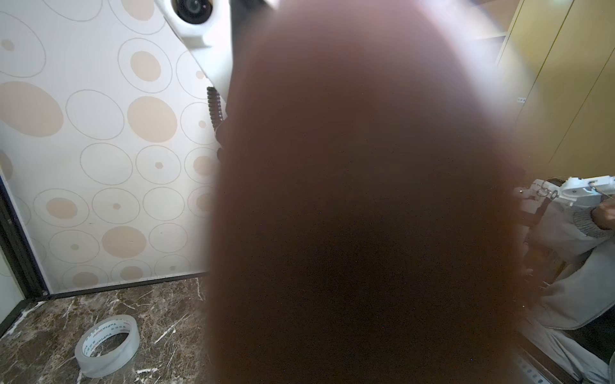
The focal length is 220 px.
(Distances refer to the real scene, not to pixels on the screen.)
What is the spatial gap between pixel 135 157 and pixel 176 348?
639mm

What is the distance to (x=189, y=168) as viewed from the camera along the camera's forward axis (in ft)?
2.02

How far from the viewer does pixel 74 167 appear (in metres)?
0.52

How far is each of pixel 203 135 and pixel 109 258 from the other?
0.45m

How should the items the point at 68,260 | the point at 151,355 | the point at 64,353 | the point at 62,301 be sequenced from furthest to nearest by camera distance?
the point at 68,260 → the point at 62,301 → the point at 64,353 → the point at 151,355

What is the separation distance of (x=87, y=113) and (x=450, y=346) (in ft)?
2.37

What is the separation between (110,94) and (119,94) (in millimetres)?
17

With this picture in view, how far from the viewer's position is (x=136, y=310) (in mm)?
554

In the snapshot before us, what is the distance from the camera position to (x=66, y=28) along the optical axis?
0.43 meters

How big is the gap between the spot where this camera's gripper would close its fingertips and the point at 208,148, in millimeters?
606

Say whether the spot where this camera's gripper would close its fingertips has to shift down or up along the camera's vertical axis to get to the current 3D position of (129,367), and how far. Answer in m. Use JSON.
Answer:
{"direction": "down", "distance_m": 0.267}

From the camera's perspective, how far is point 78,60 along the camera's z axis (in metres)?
0.46

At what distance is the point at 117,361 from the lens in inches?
17.19

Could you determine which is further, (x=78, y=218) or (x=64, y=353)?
(x=78, y=218)

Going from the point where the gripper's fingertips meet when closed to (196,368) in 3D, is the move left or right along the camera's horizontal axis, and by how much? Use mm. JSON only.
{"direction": "left", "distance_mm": 219}

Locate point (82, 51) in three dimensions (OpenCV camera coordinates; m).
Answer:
(-0.468, -0.277, 0.451)

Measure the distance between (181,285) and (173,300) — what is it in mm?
52

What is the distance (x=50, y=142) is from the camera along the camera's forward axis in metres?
0.49

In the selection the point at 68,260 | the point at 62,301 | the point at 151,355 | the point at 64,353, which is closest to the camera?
the point at 151,355

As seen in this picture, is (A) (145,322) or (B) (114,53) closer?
(B) (114,53)

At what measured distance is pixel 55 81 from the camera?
45.5 centimetres

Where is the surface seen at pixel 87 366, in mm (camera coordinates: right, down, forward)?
(-423, 318, 417)

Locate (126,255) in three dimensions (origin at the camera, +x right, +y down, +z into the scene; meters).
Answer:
(-0.539, 0.180, 0.649)

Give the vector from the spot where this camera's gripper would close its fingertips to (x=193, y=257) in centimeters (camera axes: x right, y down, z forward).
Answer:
(-37.5, 15.7, 63.2)

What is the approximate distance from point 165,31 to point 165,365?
24.82 inches

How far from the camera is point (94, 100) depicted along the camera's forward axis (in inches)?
19.21

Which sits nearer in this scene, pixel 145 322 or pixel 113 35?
pixel 113 35
